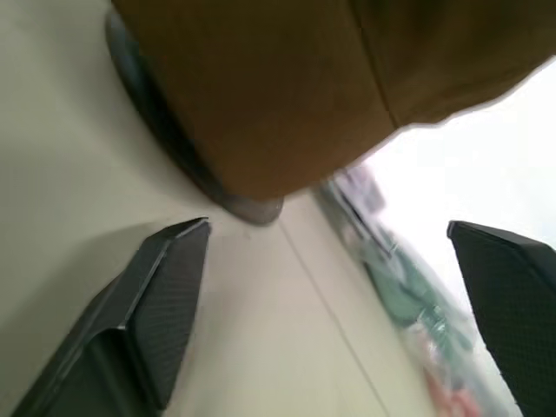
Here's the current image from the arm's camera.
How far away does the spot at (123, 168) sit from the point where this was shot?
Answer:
4in
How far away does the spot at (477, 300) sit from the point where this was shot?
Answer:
3in
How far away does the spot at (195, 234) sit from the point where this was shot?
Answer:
4in
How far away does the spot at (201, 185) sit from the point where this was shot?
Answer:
5in
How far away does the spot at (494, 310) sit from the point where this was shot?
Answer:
3in
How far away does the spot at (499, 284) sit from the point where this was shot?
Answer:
3in
